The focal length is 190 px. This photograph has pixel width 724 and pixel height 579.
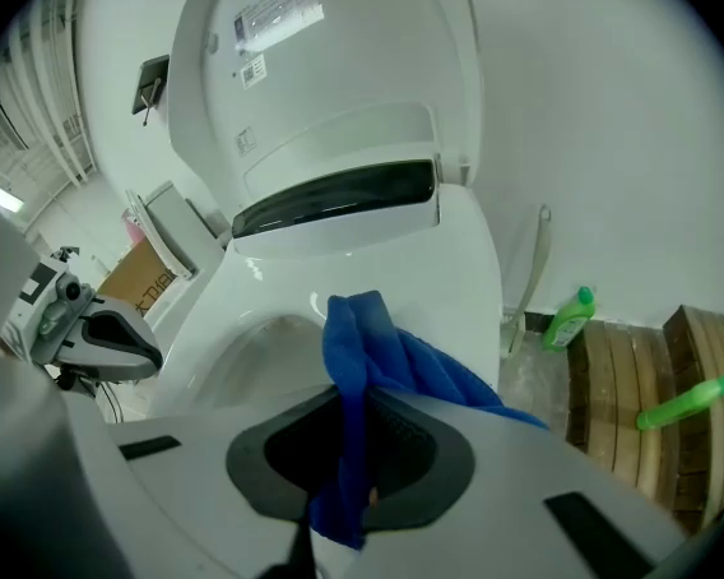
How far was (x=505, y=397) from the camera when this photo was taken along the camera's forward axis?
40.8cm

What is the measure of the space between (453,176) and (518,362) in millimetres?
559

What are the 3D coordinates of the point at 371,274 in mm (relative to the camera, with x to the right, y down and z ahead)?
(8, -13, 165)

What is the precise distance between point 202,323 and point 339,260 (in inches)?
9.08

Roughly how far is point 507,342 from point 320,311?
510 millimetres

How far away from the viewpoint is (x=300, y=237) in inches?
8.10

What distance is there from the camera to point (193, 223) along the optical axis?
0.548 meters

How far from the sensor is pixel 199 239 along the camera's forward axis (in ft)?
1.904

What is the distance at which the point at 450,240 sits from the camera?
144 millimetres

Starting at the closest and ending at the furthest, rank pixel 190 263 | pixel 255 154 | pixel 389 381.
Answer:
pixel 389 381 < pixel 255 154 < pixel 190 263

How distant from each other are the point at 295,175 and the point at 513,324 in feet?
1.946

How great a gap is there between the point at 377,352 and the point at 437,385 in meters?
0.040

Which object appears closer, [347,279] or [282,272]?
[347,279]

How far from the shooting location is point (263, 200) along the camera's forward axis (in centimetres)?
23.8

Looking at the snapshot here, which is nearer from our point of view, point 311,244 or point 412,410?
point 412,410

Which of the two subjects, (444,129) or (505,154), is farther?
(505,154)

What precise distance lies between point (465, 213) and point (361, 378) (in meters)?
0.150

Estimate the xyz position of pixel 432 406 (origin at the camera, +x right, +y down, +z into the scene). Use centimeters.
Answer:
(3.2, 5.3, 7.7)

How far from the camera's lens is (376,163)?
0.546 feet

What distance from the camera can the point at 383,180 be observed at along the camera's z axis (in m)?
0.160

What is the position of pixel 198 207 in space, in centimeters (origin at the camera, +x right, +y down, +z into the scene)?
(-82.8, -42.0, 75.8)

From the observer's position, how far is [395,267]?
156 millimetres

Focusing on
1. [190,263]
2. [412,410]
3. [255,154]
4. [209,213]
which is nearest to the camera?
[412,410]
